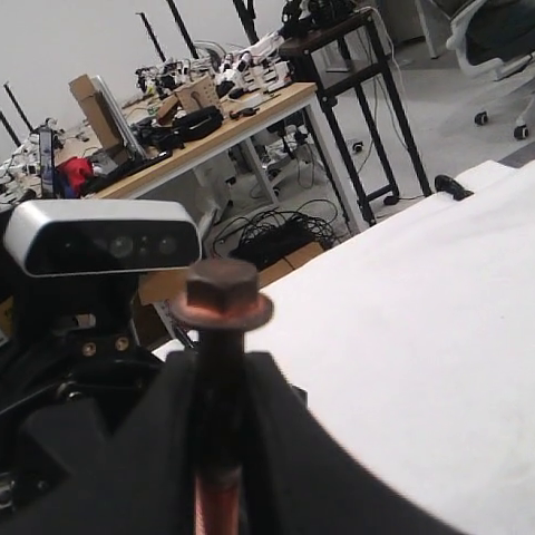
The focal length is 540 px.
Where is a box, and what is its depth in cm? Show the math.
Location: (93, 103)
Edges: (78, 78), (117, 148)
Span in pixels = √((117 − 78)² + (148 − 78)²) = 80 px
Physical span ≈ 27.7 cm
Depth = focal length × physical span ÷ span in pixels = 540 × 27.7 ÷ 80 = 187.0 cm
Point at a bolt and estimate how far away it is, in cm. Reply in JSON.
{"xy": [90, 348], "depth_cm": 20.3}
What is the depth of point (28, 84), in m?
3.627
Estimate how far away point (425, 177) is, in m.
2.182
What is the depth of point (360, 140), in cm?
319.9
